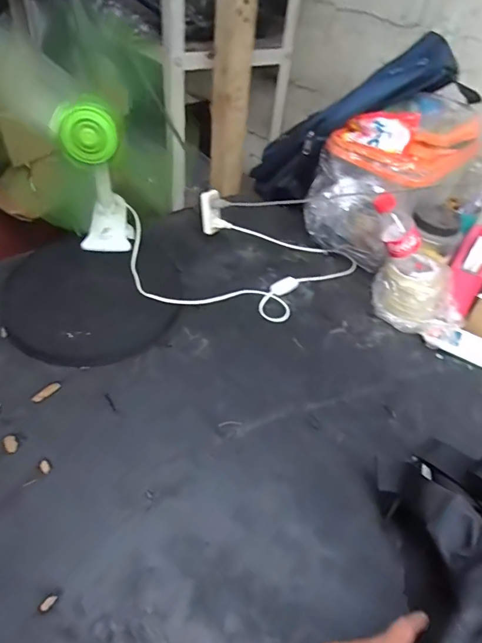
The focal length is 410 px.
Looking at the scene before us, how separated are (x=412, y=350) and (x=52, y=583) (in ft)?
1.939

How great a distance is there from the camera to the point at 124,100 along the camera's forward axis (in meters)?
1.110

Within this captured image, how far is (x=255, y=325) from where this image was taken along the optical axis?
0.706 metres

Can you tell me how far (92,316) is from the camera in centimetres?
64.3

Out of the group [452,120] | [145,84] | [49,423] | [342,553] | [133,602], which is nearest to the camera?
[133,602]

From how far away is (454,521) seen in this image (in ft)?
1.266

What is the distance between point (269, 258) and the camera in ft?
2.753

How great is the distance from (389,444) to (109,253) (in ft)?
1.821

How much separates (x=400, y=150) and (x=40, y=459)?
75.2 centimetres

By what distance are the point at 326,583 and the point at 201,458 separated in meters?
0.194

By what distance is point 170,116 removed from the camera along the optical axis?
45.36 inches

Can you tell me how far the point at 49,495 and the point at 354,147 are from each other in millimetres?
707

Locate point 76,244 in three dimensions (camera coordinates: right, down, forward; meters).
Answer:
(-0.300, -0.140, 0.752)

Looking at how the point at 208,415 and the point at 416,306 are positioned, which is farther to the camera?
the point at 416,306

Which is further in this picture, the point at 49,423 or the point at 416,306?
the point at 416,306

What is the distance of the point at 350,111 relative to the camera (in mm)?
781

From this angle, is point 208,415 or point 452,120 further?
point 452,120

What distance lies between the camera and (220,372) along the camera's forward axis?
624mm

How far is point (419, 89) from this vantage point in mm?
775

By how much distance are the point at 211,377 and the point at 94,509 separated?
0.232m

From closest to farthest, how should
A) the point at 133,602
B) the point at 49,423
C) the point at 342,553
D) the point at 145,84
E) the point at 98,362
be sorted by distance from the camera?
the point at 133,602 < the point at 342,553 < the point at 49,423 < the point at 98,362 < the point at 145,84

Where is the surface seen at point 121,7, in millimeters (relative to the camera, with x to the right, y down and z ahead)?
(-328, -867, 1142)

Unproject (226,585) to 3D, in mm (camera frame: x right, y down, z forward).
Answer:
(-15, 271, 425)
